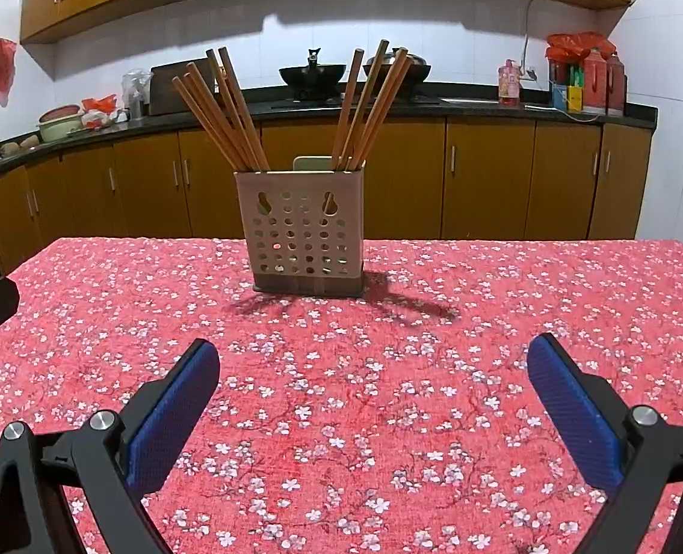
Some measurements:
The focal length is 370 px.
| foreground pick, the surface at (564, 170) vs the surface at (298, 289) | surface at (298, 289) |
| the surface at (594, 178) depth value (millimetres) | 1421 |
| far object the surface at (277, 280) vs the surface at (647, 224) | surface at (647, 224) |
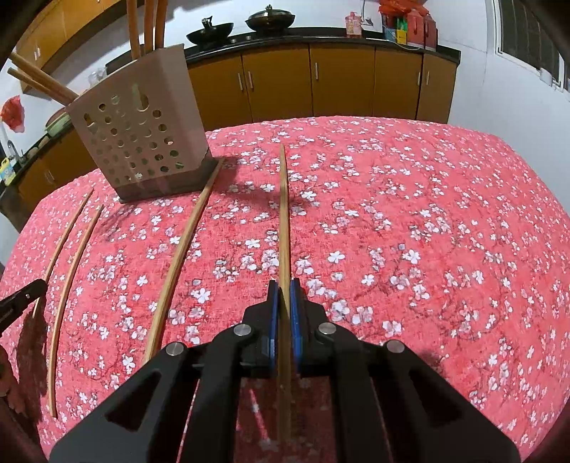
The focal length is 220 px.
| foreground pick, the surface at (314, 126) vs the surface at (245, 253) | surface at (245, 253) |
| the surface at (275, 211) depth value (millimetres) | 175 |
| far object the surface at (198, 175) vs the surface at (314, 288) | surface at (198, 175) |
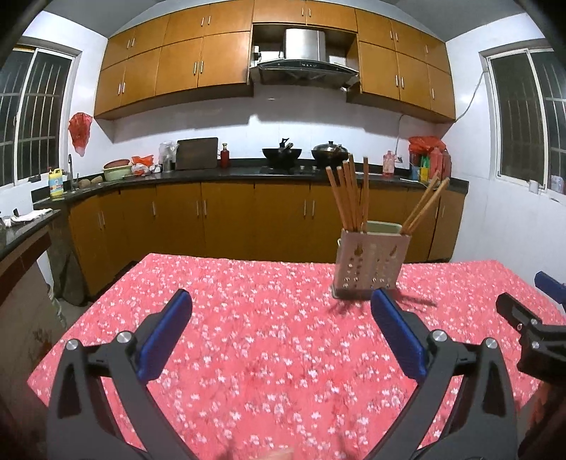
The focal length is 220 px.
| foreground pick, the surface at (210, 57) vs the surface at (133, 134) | surface at (210, 57) |
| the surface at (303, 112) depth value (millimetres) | 1780 |
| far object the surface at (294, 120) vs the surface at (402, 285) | surface at (294, 120) |
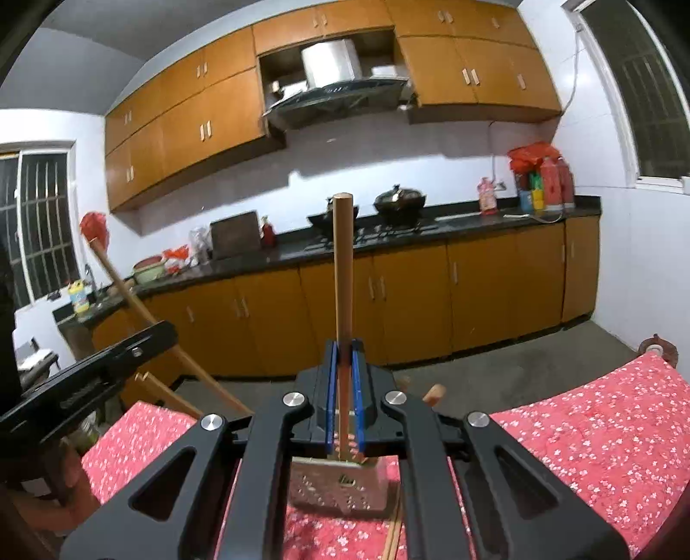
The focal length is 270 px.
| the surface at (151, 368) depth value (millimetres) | 1368 |
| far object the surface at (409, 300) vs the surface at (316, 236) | surface at (316, 236) |
